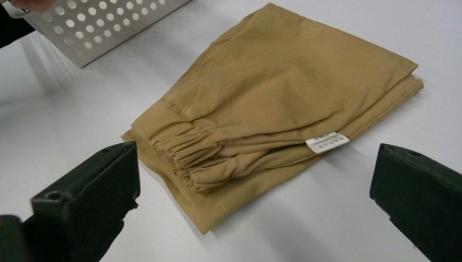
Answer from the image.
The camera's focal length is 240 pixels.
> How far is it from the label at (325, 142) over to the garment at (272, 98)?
0.057 metres
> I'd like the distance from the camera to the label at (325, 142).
0.172 metres
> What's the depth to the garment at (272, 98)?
0.201 metres
